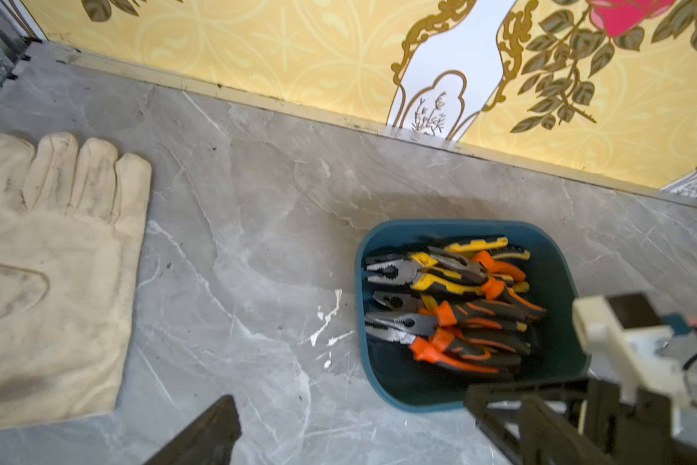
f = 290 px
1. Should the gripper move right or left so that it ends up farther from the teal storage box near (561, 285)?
left
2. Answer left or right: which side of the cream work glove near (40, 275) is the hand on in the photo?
right
